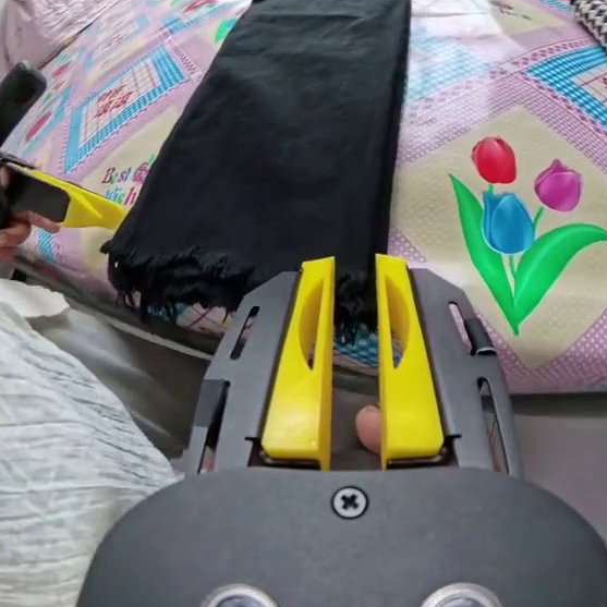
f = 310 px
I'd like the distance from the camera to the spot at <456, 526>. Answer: 40 millimeters
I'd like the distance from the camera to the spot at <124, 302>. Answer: 235 millimeters
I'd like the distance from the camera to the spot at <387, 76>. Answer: 198 millimeters
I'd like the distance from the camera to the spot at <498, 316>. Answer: 149 millimeters
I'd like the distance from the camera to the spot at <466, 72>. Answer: 192 millimeters
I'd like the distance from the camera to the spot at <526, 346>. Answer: 140 millimeters
